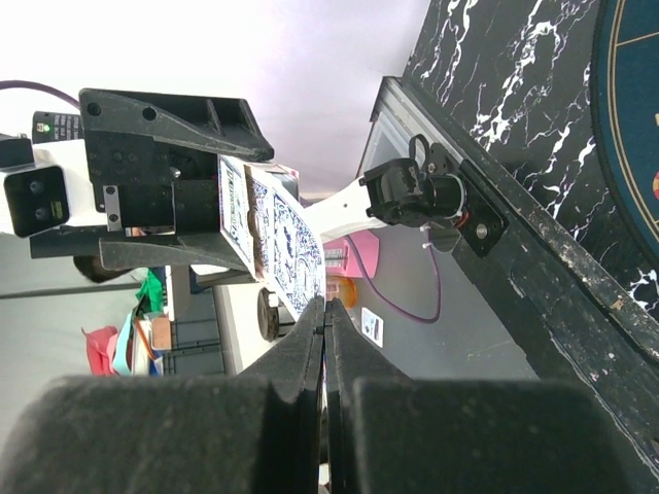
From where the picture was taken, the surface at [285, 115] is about 30 inches away.
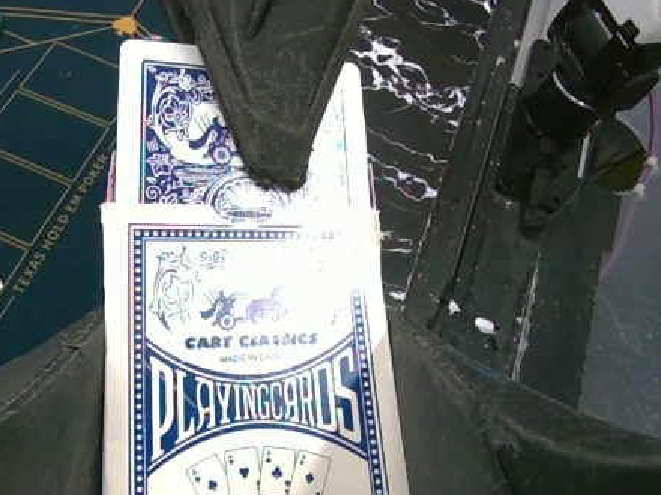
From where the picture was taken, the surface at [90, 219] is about 18 inches away.
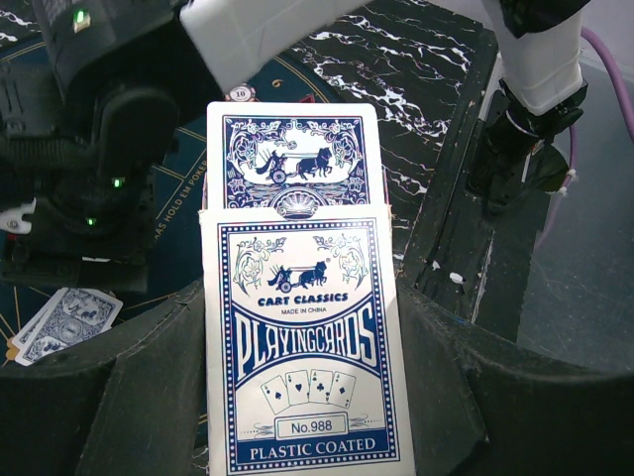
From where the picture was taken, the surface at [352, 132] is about 6 inches away.
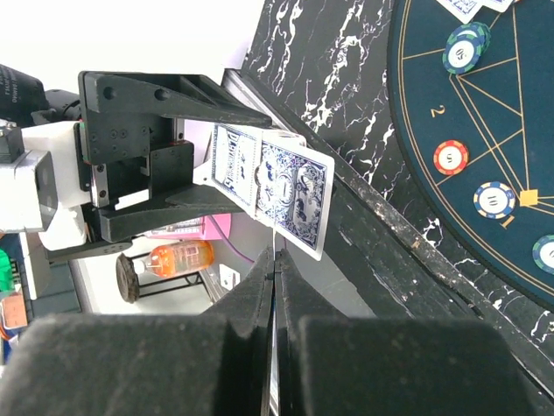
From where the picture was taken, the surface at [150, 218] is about 10 inches away.
